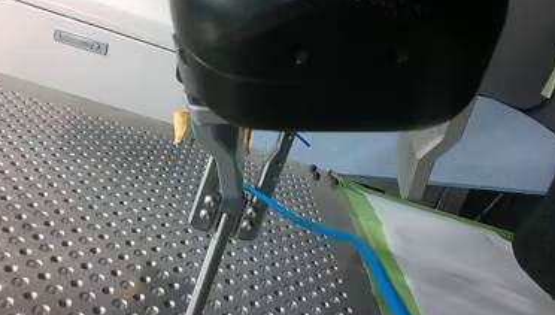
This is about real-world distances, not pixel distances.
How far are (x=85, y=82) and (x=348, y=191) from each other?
73.0 centimetres

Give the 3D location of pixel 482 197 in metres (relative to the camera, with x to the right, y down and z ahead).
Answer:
(0.522, 0.103, 1.143)

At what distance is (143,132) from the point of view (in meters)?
0.588

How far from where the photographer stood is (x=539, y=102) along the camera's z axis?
107.5 centimetres

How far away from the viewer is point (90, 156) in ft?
1.552

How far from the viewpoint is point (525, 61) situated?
3.515 ft

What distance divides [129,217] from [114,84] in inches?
30.09

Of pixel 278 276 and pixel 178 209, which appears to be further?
pixel 178 209

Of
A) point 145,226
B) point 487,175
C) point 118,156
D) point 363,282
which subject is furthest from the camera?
point 487,175

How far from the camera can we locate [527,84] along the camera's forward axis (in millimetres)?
1080

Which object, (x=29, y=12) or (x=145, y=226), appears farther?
(x=29, y=12)

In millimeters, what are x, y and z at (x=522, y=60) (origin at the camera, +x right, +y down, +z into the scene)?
(584, -231, 1074)

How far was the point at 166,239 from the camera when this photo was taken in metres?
0.374

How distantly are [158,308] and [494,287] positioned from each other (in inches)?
16.10

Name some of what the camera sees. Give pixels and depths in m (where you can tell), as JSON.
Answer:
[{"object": "thin post", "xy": [205, 278], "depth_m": 0.213}, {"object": "blue cable", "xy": [318, 230]}]

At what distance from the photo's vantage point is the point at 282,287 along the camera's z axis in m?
0.363

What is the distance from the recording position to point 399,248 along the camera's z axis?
515mm

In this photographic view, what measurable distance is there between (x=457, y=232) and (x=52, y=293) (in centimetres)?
54.2
